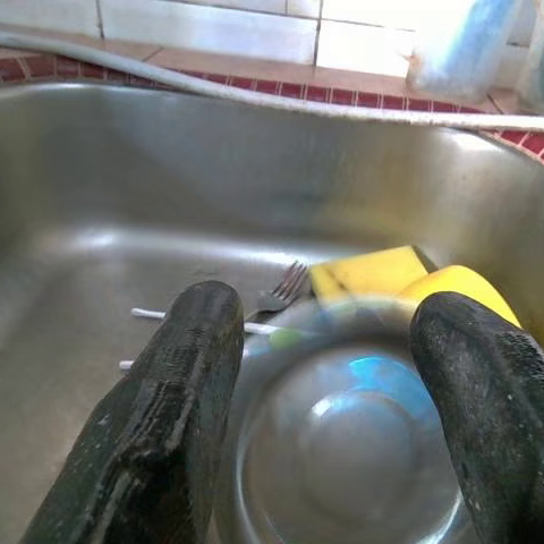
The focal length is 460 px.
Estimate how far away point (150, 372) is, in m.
0.065
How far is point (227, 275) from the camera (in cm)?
39.9
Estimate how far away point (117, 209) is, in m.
0.388
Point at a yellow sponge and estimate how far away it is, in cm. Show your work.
Pixel: (380, 272)
Edge pixels: (313, 288), (423, 266)
Apparent size = √((423 - 313)² + (288 - 266)²) = 112 px
Real size ≈ 9.4 cm
Depth = focal length × real size / apparent size = 460 × 9.4 / 112 = 38.6 cm
